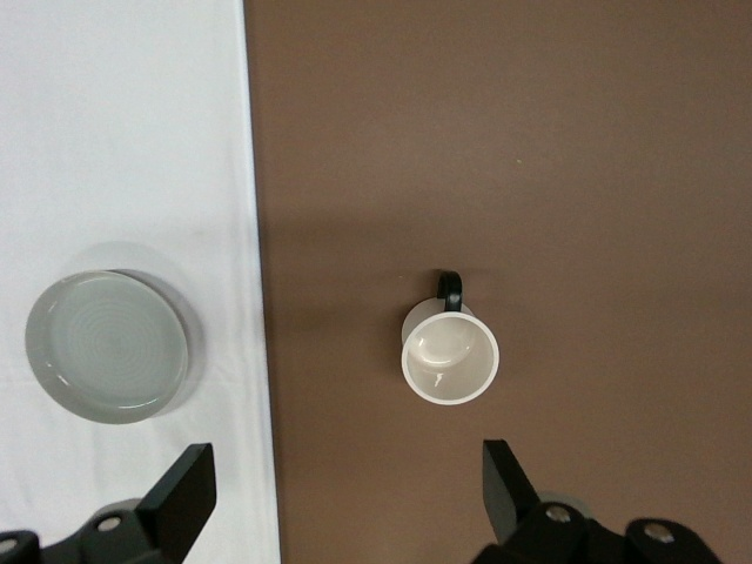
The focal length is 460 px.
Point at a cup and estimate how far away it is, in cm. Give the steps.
Position in the image: (450, 349)
Opposite edges: (418, 303), (473, 398)
Size in pixels = √((473 - 418)² + (398 - 303)²) = 110 px
Actual size ≈ 11.6 cm
Distance = focal length × actual size / size in pixels = 460 × 11.6 / 110 = 48.5 cm
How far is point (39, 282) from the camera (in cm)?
52.0
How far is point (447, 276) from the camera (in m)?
0.481
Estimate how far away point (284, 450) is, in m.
0.558
